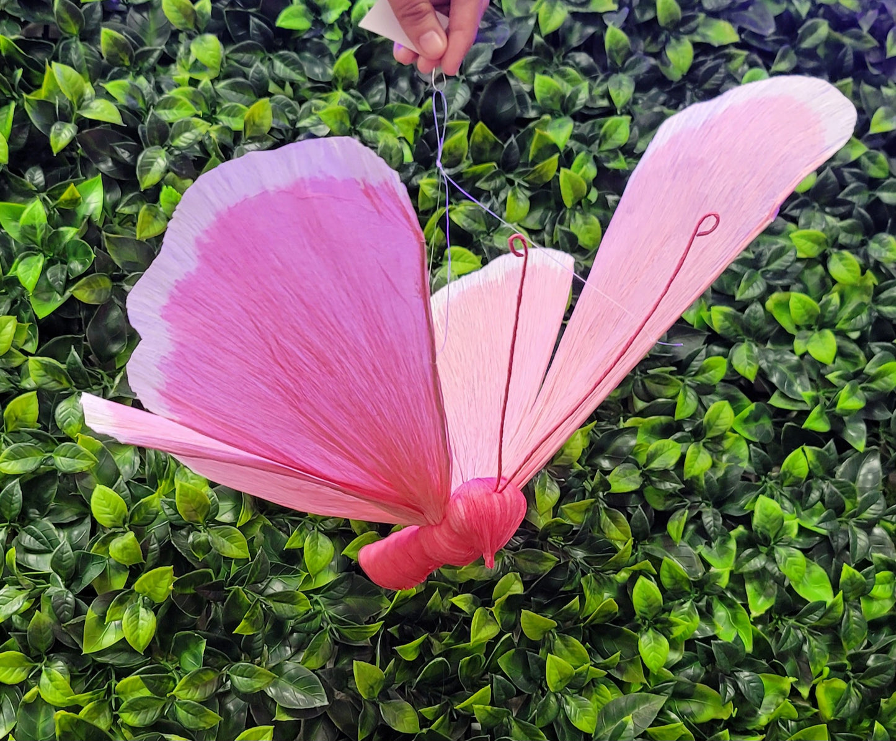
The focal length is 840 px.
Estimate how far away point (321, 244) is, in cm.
21.7
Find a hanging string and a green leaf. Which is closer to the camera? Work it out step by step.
Hanging string: at (443, 180), depth ≈ 56.1 cm
Green leaf: at (296, 687), depth ≈ 47.2 cm
Compare the depths: 47.2 < 56.1
Closer: green leaf
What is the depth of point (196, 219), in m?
0.220
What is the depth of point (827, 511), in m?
0.562
